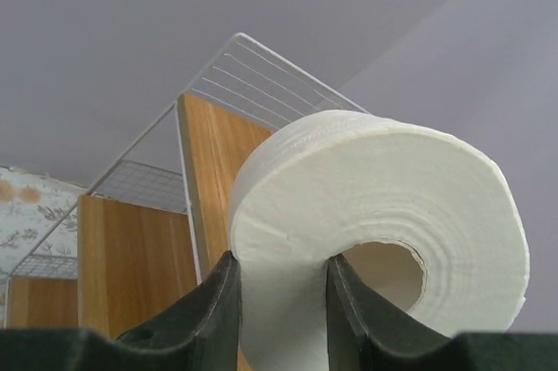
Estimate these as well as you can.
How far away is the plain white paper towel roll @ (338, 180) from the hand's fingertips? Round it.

4 cm.

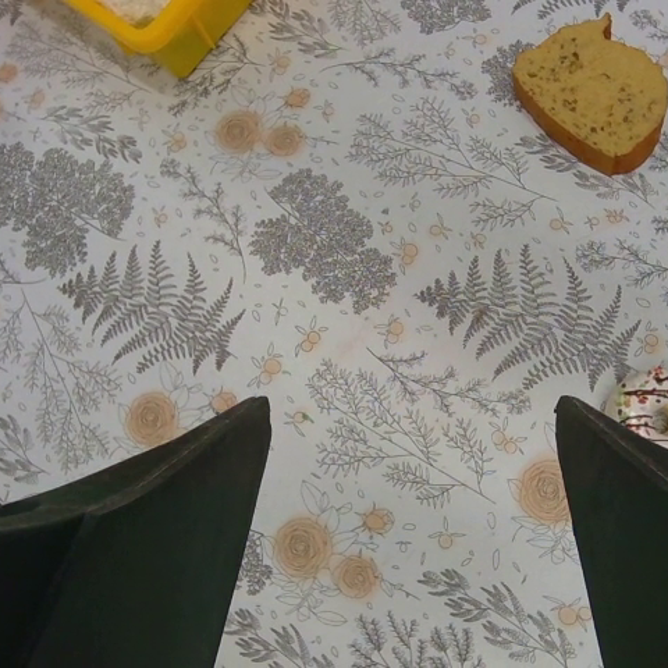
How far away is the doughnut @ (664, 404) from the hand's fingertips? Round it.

24 cm.

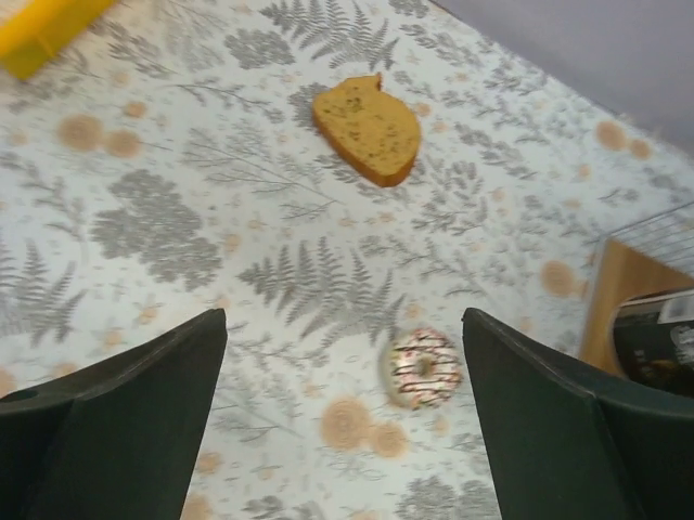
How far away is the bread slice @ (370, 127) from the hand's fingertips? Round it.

32 cm.

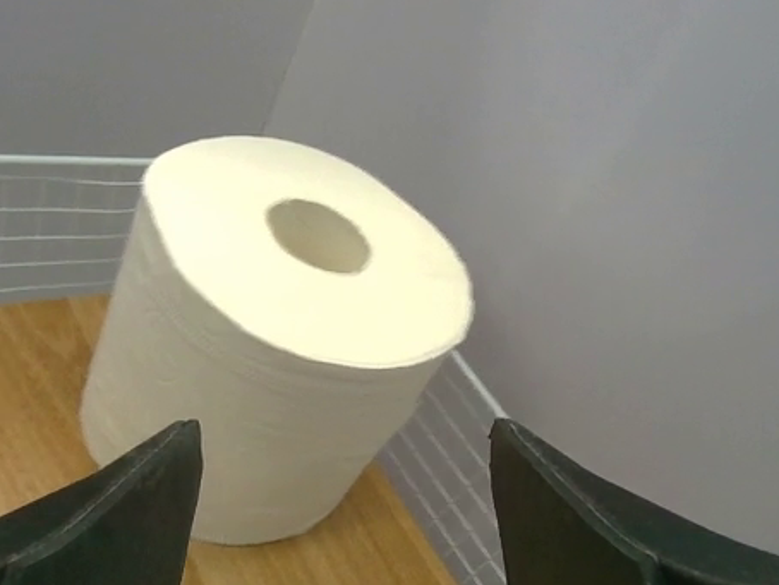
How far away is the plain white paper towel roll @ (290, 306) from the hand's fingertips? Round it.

5 cm.

